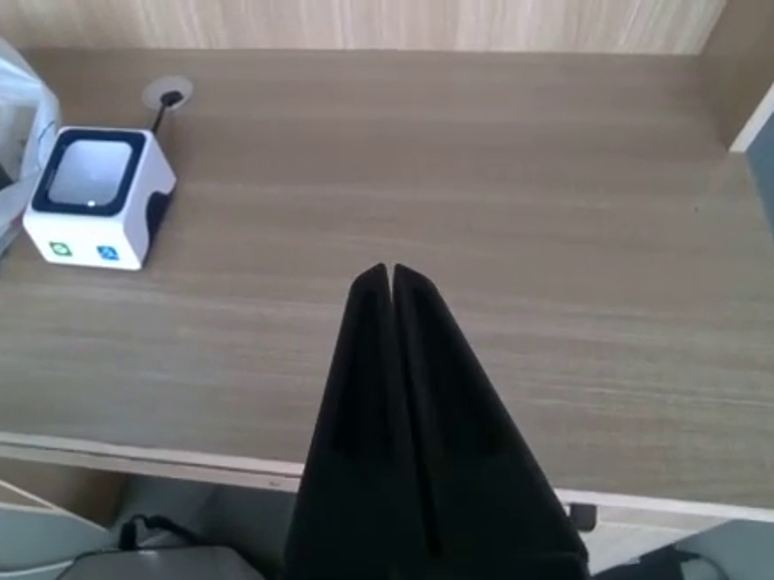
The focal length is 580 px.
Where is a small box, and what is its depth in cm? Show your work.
Position in the image: (108, 181)
Edge pixels: (75, 264), (127, 129)
Span in the image = sqrt((127 - 75)^2 + (264 - 129)^2) = 145 px
Real span: about 12.4 cm
Depth = focal length * real span / span in the image = 580 * 12.4 / 145 = 49.6 cm
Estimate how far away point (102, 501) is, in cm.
106.3
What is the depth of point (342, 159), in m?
0.551
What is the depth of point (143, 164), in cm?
48.2
